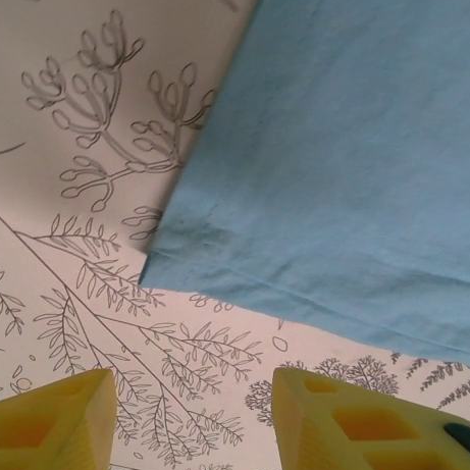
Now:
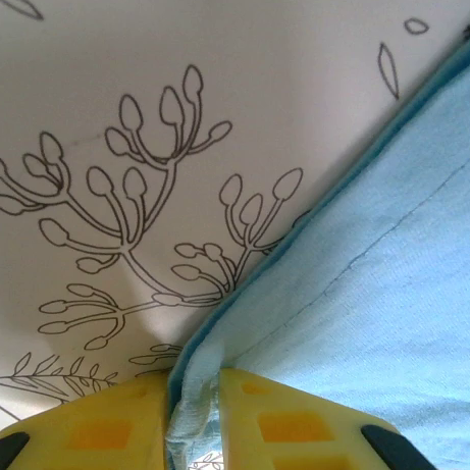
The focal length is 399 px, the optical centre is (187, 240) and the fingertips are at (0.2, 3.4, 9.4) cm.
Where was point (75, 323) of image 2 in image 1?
[83, 188]
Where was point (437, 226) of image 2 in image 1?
[312, 84]
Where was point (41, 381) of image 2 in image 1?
[69, 241]
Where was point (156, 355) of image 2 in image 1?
[139, 217]
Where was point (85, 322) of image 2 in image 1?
[88, 187]
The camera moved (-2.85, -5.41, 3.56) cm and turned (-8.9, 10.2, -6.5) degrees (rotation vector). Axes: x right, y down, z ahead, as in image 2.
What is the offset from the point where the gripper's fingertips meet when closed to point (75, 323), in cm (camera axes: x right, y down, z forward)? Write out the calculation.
Match in image 1: (83, 188)
Lens distortion: small
With the camera's turn undone = (83, 188) rotated by (8.9, -10.2, 6.5) degrees = (8, 100)
Parallax in y = 100 - 323 = -223 px
Pixels from centre = 100 - 240 = -140 px
Depth = (focal length * move down - pixels from centre * move ahead) / parallax = (399 * (-5.41) - (-140) * 3.56) / (-223) = (-2158.59 - (-498.4)) / (-223) = -1660.19 / (-223) = 7.4 cm
Right of the camera = (x - centre x) * depth / focal length = (75 - 187) * 7.4 / 399 = -2.1 cm
Down from the camera = (y - centre y) * depth / focal length = (323 - 240) * 7.4 / 399 = 1.5 cm
Offset = (right, down, depth) - fingertips = (-2.1, 1.5, 7.4) - (0.2, 3.4, 9.4) = (-2.3, -1.9, -2.0) cm
Between the fingers? no
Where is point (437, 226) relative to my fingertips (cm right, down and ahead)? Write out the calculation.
Match in image 1: (312, 84)
Lens distortion: small
With the camera's turn undone = (312, 84) rotated by (8.9, -10.2, 6.5) degrees = (264, 28)
Parallax in y = 28 - 226 = -198 px
Pixels from centre = 28 - 240 = -212 px
Depth = (focal length * move down - pixels from centre * move ahead) / parallax = (399 * (-5.41) - (-212) * 3.56) / (-198) = (-2158.59 - (-754.72)) / (-198) = -1403.87 / (-198) = 7.1 cm
Right of the camera = (x - centre x) * depth / focal length = (437 - 187) * 7.1 / 399 = 4.4 cm
Down from the camera = (y - centre y) * depth / focal length = (226 - 240) * 7.1 / 399 = -0.2 cm
Offset = (right, down, depth) - fingertips = (4.4, -0.2, 7.1) - (0.2, 3.4, 9.4) = (4.2, -3.6, -2.3) cm
Between the fingers? no
